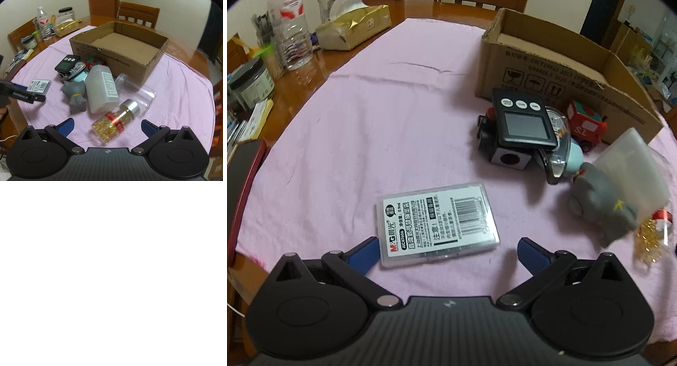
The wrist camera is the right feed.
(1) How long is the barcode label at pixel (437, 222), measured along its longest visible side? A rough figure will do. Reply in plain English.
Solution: Measured along its longest side, the barcode label at pixel (437, 222) is about 3 inches.
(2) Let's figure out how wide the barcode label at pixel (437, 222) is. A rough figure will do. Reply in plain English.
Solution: A grasp on the barcode label at pixel (437, 222) requires a jaw opening of about 2 inches.
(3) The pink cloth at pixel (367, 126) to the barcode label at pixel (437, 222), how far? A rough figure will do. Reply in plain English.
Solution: A string stretched from the pink cloth at pixel (367, 126) to the barcode label at pixel (437, 222) would measure 5 inches.
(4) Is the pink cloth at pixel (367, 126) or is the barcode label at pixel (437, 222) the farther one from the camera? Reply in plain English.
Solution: Of the pink cloth at pixel (367, 126) and the barcode label at pixel (437, 222), the camera is farther from the pink cloth.
